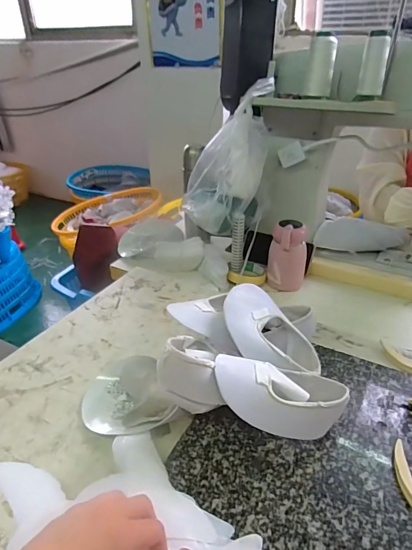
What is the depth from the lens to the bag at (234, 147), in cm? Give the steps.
Edges: (272, 78), (202, 229)
Real span across the line of sight ≈ 32.5 cm
Span in pixels = √((272 − 202)² + (229 − 78)²) = 166 px
Focal length ≈ 380 px
Depth = focal length × real span / span in pixels = 380 × 32.5 / 166 = 74.4 cm
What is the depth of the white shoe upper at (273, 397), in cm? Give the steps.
Edges: (214, 372), (346, 404)
Real span across the line of sight ≈ 15.8 cm
Span in pixels = √((346 − 214)² + (404 − 372)²) = 136 px
Depth = focal length × real span / span in pixels = 380 × 15.8 / 136 = 44.1 cm
